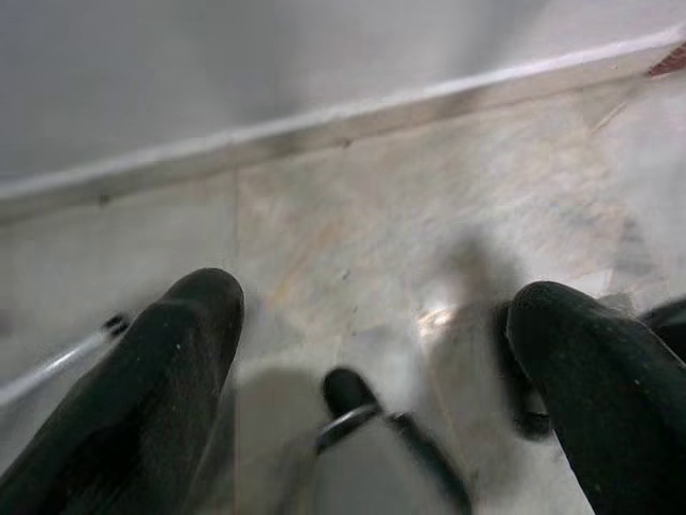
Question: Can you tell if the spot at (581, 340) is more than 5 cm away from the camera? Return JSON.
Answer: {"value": true}

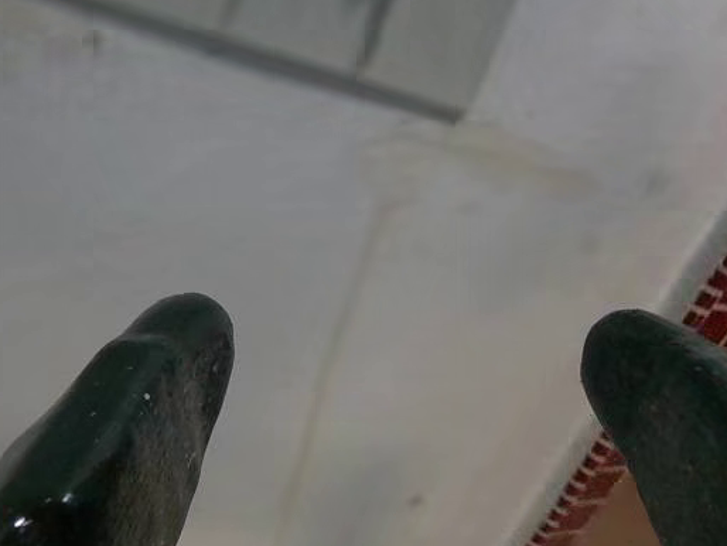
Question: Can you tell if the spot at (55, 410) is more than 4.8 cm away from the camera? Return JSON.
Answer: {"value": true}

